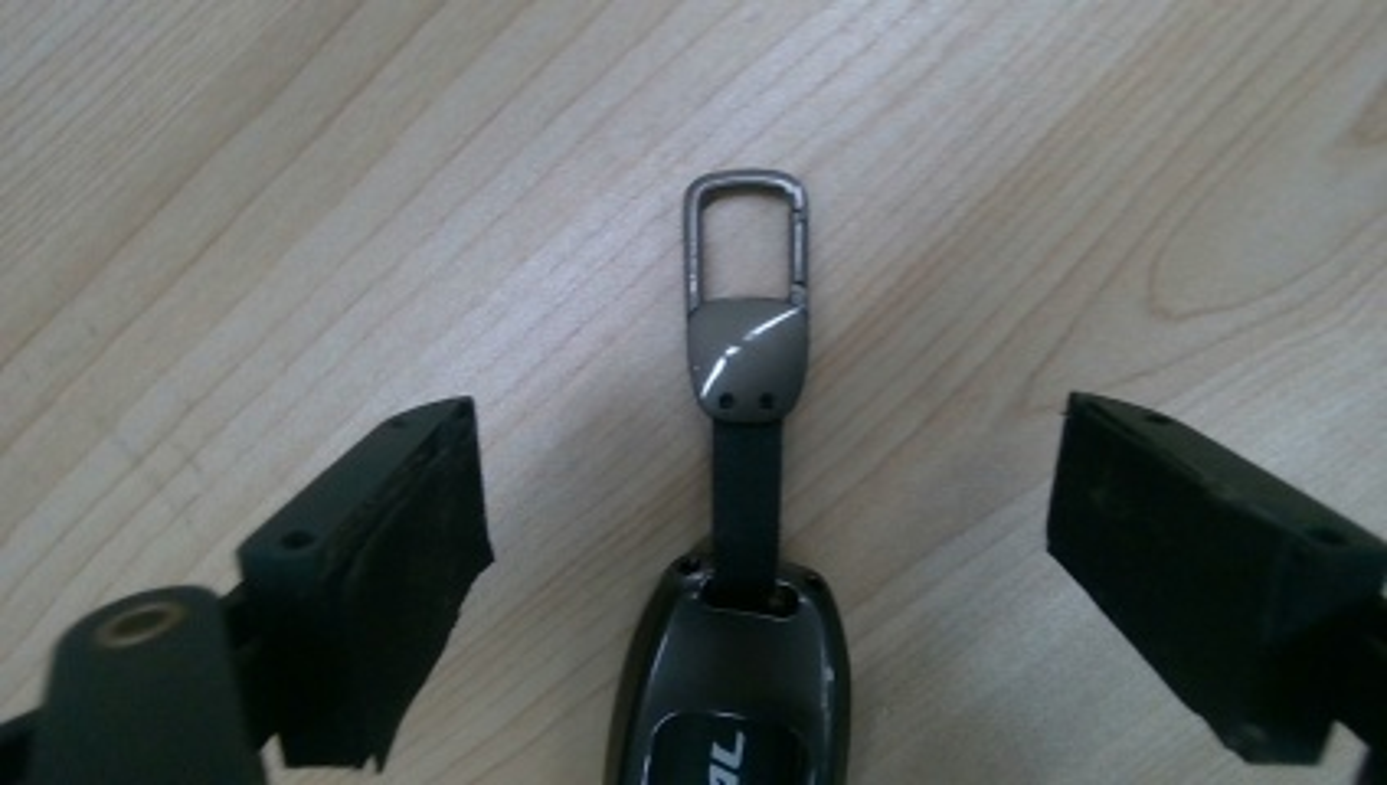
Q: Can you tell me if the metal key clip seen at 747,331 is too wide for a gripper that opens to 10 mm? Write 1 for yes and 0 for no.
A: 1
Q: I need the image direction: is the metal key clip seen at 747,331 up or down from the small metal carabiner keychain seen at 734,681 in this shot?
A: Up.
